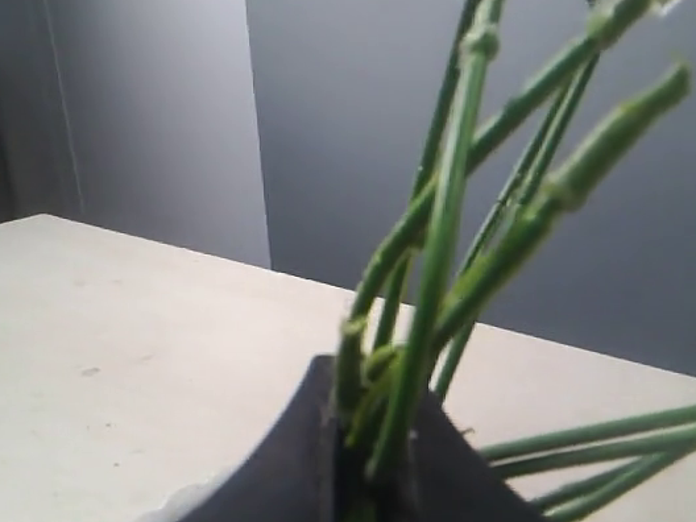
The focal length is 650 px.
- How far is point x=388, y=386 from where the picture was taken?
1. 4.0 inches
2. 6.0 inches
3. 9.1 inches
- 1.
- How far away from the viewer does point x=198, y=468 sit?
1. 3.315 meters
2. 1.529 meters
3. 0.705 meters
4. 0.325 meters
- 4.
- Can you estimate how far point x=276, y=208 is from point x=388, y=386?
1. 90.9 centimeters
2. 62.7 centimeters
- 1.
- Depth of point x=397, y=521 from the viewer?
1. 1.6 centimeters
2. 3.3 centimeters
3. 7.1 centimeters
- 3.
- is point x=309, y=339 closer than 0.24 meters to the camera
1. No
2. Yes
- 1.
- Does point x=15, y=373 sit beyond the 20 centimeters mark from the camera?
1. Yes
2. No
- 1.
